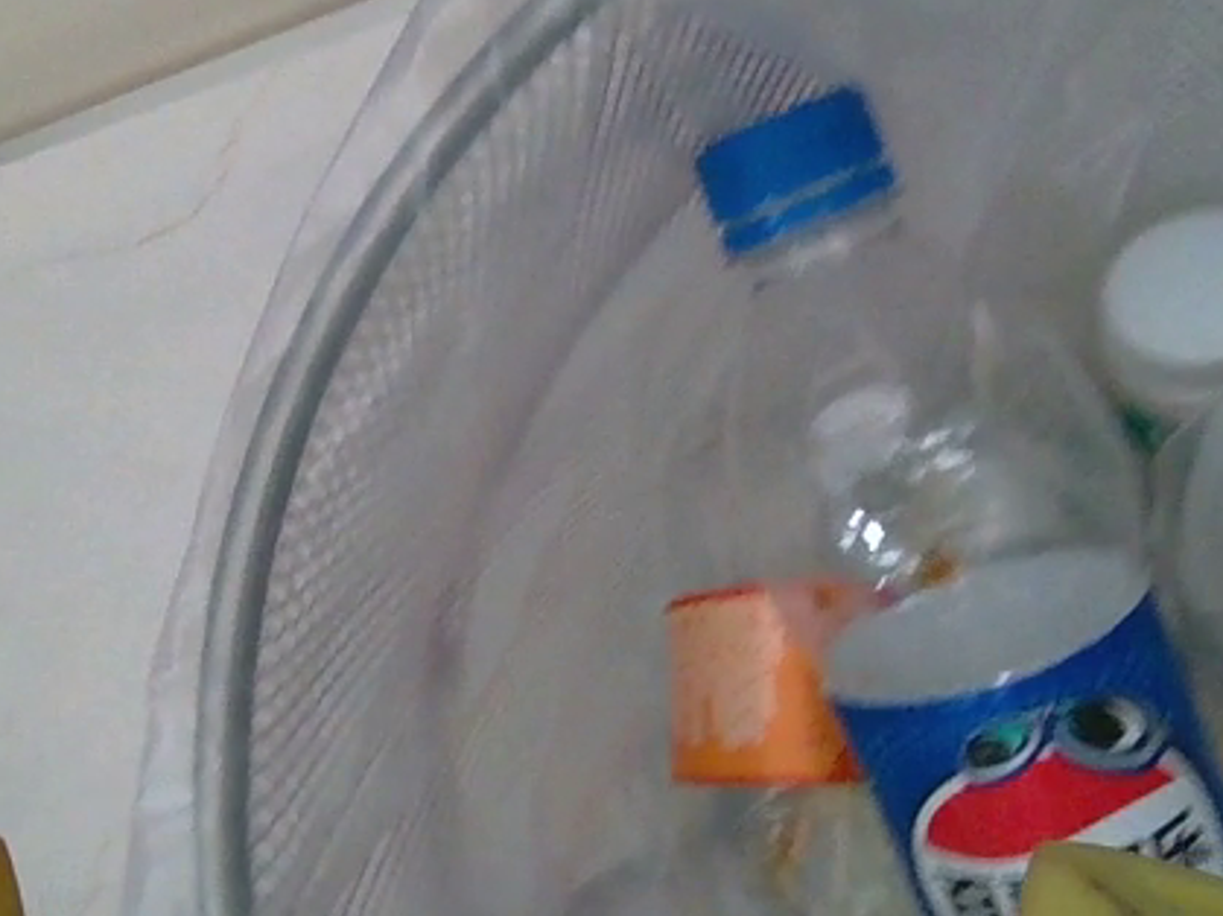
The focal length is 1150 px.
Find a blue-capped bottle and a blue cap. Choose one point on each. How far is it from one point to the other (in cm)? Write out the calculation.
Blue-capped bottle: at (920, 447), depth ~ 19.1 cm
Blue cap: at (804, 164), depth ~ 18.1 cm
Difference in the image plane ~ 5.0 cm
Depth difference = 19.1 - 18.1 = 1.0 cm
Straight-line distance = sqrt(difference in the image plane**2 + depth difference**2) = sqrt(5.0**2 + 1.0**2) = 5.1 cm
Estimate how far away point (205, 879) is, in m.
0.145
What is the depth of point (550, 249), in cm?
18.1
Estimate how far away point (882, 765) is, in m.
0.193
